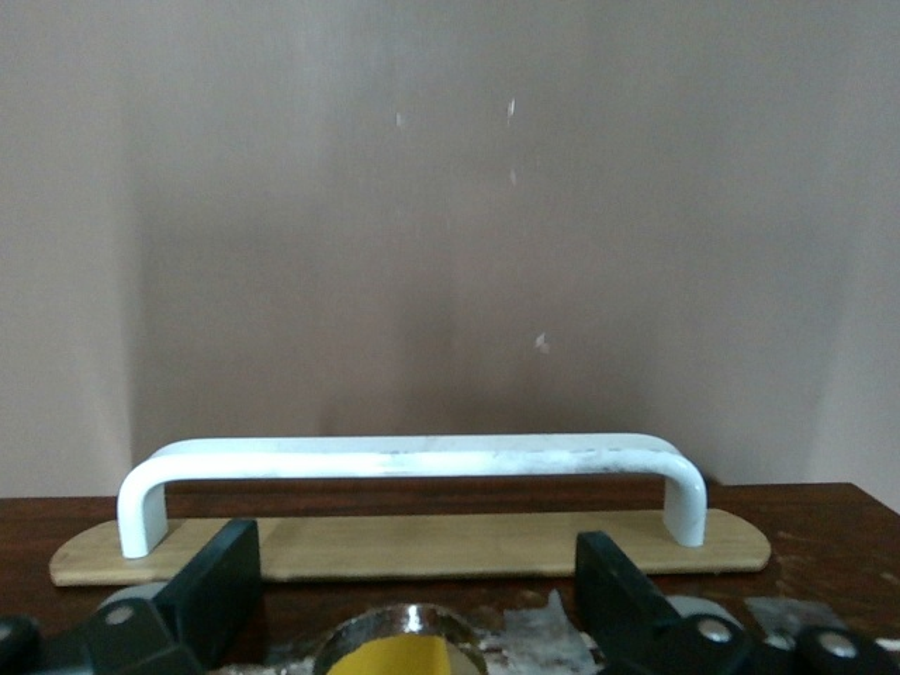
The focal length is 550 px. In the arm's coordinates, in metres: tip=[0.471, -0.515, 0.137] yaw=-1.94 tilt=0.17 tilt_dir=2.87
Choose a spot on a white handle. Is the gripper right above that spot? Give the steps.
White handle: at (409, 456)
Where the gripper would land: (431, 388)
Error right in the image ≈ -0.003 m
Error up in the image ≈ 0.022 m (measured parallel to the ground, though from here the point appears below the landing spot)
Image right, in the arm's axes = (cos(yaw), sin(yaw)) = (cos(-1.94), sin(-1.94)) = (-0.361, -0.933)
Image up, in the arm's axes = (-sin(yaw), cos(yaw)) = (0.933, -0.361)
Move = error right × image right + error up × image up = -0.003 × (-0.361, -0.933) + 0.022 × (0.933, -0.361) = (0.022, -0.005) m
Goal = tip + move = (0.471, -0.515) + (0.022, -0.005) = (0.493, -0.520) m
Length of the move = √(0.022² + (-0.005)²) = 0.023 m
Lined up (within 0.02 m)? 0.023 ≥ 0.02, so no
